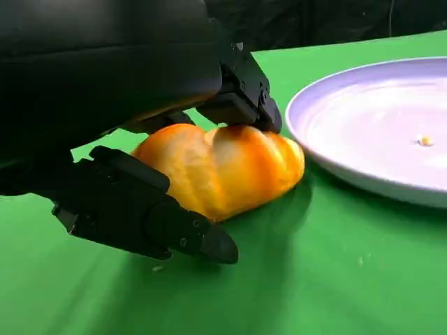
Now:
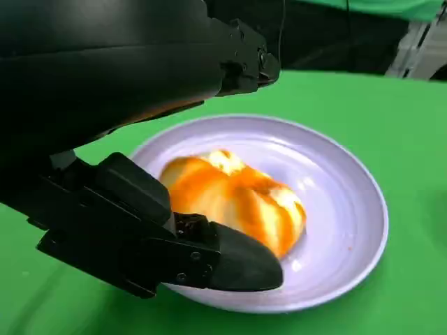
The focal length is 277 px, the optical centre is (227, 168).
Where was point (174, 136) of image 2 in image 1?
[322, 83]
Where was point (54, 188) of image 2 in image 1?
on the gripper
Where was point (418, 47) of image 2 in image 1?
out of view
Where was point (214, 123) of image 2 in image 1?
[360, 70]
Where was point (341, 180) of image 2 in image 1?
out of view
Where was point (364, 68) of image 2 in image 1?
out of view
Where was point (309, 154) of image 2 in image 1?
out of view
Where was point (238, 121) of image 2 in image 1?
[387, 65]
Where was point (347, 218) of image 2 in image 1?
out of view
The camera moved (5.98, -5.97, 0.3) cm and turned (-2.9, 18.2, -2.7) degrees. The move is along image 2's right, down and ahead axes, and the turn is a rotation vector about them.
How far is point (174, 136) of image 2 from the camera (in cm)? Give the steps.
Match in image 1: (322, 83)
Lens distortion: small
With the camera's turn undone = (322, 83) rotated by (2.9, -18.2, 2.7) degrees = (235, 75)
Disparity in x = 235 - 174 = 61 px
Pixels from centre = 235 - 227 = 8 px
Depth = (focal length * move right - pixels from centre * move ahead) / disparity = (277 * 5.98 - 8 * 0.3) / 61 = (1656.46 - 2.4) / 61 = 1654.06 / 61 = 27.1 cm
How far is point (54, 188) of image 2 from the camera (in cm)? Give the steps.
Match in image 1: it moves with the camera, so can't triangulate
Depth ~ 7.7 cm
